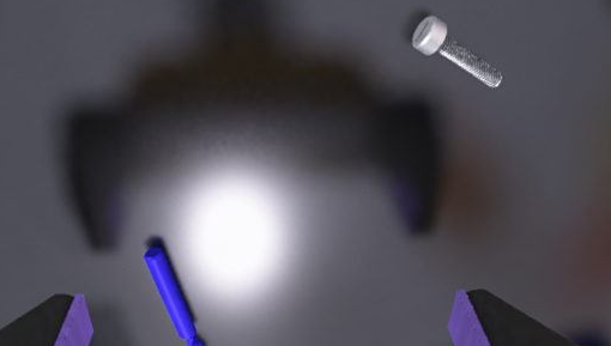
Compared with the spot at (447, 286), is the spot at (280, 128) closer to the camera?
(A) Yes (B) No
A
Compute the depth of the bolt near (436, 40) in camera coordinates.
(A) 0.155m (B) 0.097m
B
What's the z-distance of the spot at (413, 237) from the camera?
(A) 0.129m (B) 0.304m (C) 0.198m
A
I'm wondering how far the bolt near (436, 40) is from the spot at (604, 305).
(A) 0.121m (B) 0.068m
A
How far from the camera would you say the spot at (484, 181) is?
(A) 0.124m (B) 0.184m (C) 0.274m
A
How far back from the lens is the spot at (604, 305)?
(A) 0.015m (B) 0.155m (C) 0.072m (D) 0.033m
B
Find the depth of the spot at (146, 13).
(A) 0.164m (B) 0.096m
B
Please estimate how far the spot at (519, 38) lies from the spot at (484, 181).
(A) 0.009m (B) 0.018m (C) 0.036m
C
